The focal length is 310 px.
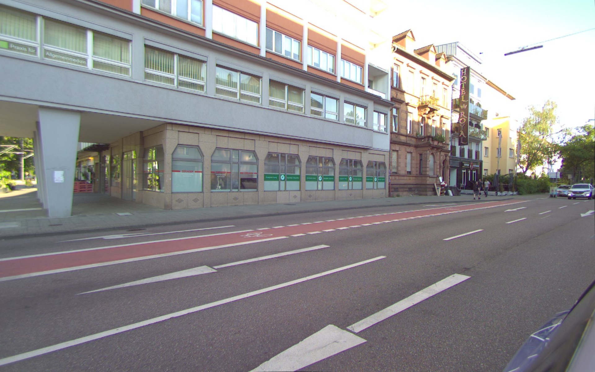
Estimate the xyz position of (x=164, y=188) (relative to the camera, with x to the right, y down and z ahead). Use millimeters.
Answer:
(-6117, 268, 14564)

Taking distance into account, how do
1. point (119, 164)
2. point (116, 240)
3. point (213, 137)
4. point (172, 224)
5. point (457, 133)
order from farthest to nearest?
1. point (457, 133)
2. point (119, 164)
3. point (213, 137)
4. point (172, 224)
5. point (116, 240)

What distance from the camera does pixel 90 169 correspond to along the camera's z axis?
30.5 m

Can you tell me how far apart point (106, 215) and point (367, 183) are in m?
18.8

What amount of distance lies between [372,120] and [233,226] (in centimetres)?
1745

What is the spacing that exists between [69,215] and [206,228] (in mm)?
6018

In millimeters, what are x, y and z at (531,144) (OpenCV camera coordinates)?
(36733, -5621, 47438)

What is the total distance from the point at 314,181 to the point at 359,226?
35.0ft

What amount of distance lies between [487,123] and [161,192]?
4570 cm

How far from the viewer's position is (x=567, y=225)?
11.2 m

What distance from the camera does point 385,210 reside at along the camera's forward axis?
16.6 metres

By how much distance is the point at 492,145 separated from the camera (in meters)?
45.6

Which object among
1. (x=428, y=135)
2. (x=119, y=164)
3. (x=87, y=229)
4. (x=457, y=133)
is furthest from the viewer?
(x=457, y=133)

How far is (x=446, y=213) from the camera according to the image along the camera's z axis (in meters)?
15.2

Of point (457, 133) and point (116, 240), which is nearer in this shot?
point (116, 240)

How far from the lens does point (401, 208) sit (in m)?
18.3

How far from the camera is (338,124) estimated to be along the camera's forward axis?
22.0 metres

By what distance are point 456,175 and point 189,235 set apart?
36599mm

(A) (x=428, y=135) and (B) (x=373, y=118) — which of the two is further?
(A) (x=428, y=135)

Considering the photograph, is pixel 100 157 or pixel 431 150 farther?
pixel 431 150

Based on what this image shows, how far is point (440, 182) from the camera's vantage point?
31369 millimetres

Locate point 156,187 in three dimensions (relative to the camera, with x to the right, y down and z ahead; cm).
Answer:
(-768, 25, 1723)

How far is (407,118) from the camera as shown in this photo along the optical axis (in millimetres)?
29179
